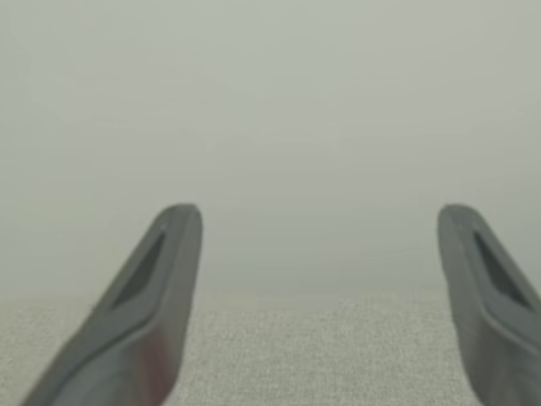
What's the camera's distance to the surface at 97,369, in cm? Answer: 7.4 cm
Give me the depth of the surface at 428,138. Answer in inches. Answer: 27.0 in
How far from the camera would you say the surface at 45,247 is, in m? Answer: 0.823 m
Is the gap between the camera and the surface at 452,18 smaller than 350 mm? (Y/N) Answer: N
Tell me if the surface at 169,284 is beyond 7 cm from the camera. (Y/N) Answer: Y
